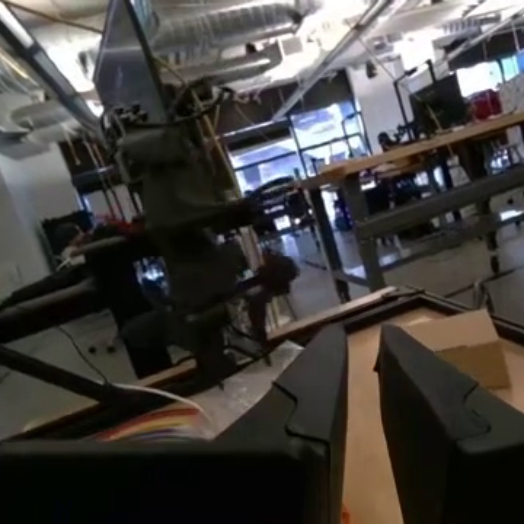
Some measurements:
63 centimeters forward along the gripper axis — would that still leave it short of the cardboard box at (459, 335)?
no

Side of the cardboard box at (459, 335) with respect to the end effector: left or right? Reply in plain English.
To line up with the cardboard box at (459, 335), the gripper must shift right.

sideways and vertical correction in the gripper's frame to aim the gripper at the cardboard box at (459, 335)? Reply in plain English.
Aligning the claw with the cardboard box at (459, 335) in the tool frame takes 15.2 centimeters to the right and 19.9 centimeters down.

